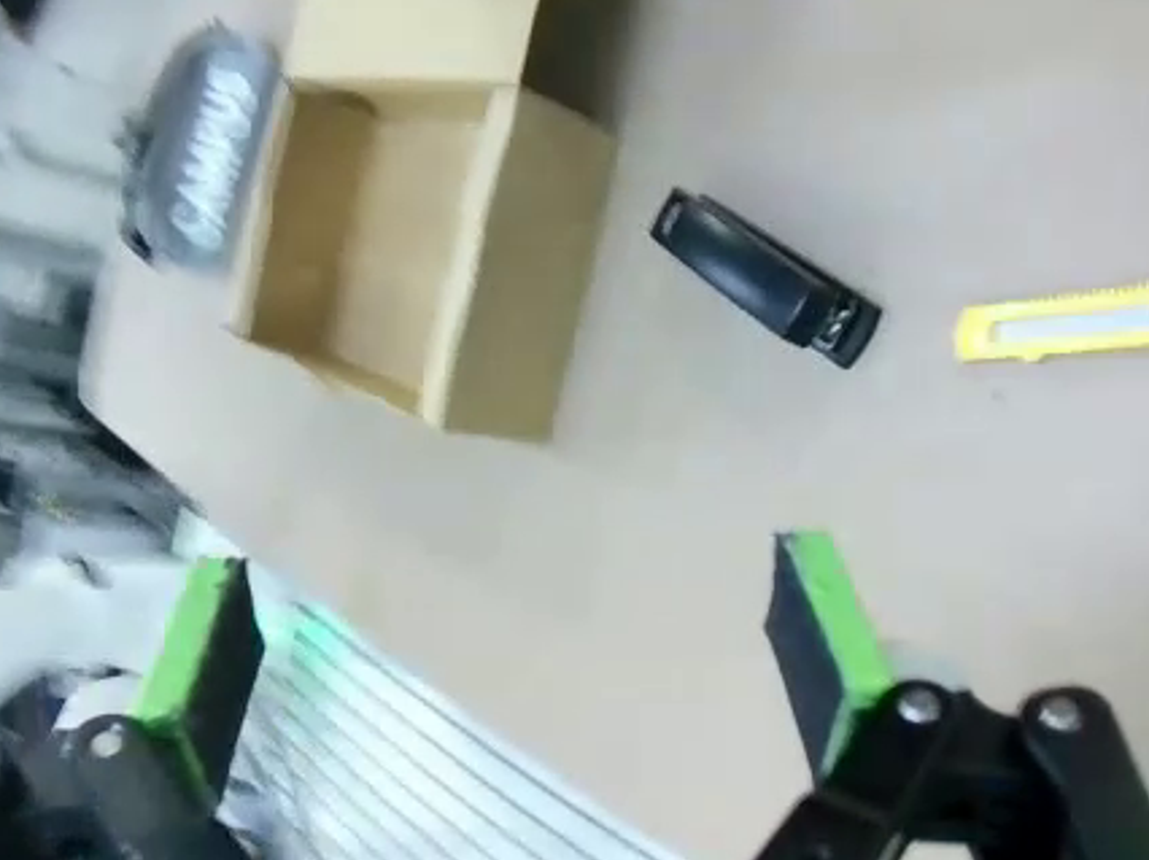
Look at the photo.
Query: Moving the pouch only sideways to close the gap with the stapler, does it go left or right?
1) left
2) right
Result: 2
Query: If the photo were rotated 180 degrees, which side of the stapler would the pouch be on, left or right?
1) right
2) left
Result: 1
